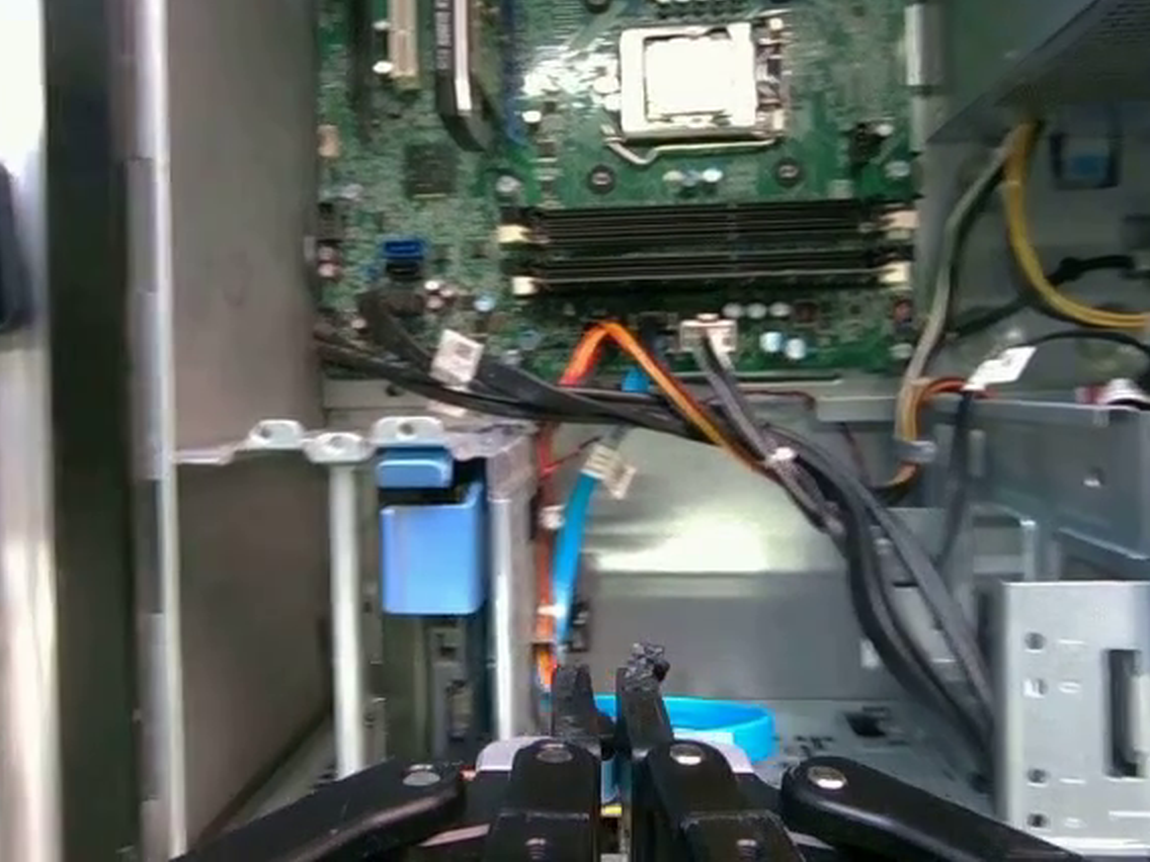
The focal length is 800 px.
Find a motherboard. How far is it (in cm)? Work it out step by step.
Pixel: (608, 104)
Edges: (318, 134), (908, 134)
Size in the image = 908 - 318 = 590 px
Actual size ≈ 24.4 cm
Distance = focal length · actual size / size in the image = 800 · 24.4 / 590 = 33.1 cm
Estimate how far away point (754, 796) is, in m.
0.109
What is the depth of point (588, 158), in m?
0.331
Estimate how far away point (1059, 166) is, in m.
0.323
